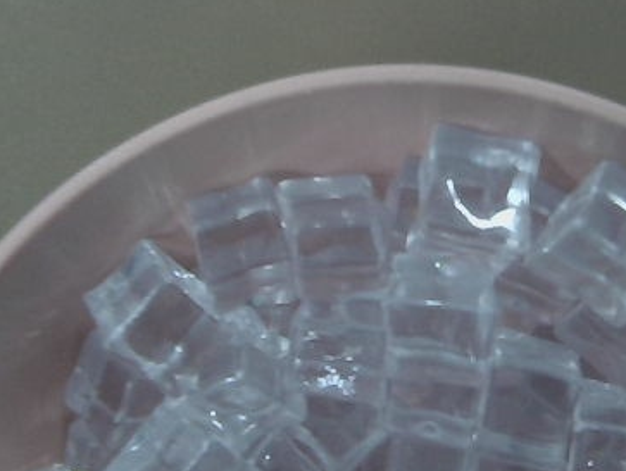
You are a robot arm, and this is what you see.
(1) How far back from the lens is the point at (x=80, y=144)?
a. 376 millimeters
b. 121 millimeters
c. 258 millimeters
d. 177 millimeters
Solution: c.
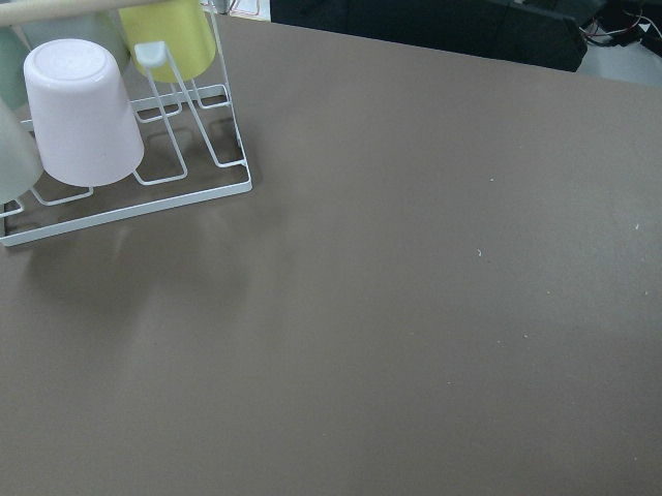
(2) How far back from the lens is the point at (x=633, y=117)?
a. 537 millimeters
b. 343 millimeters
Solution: a.
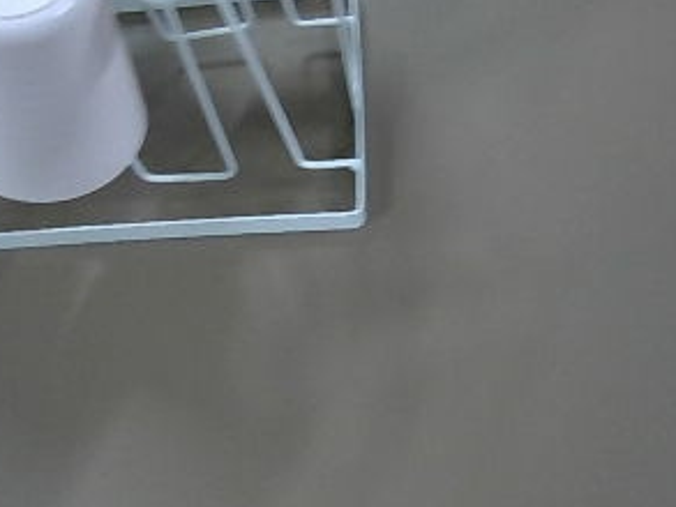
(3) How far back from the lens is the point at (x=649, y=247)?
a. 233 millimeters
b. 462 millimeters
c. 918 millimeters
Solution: b.
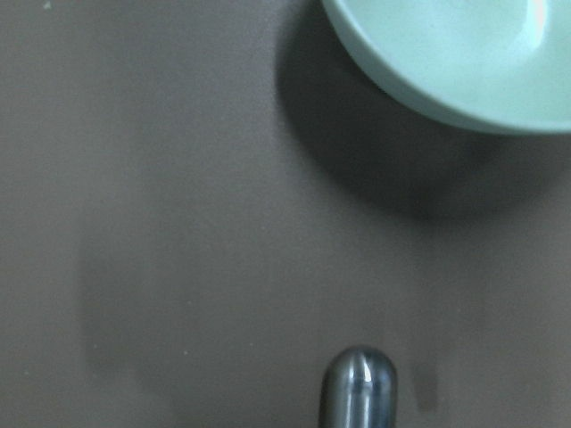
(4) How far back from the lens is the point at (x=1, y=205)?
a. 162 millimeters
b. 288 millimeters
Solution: a.
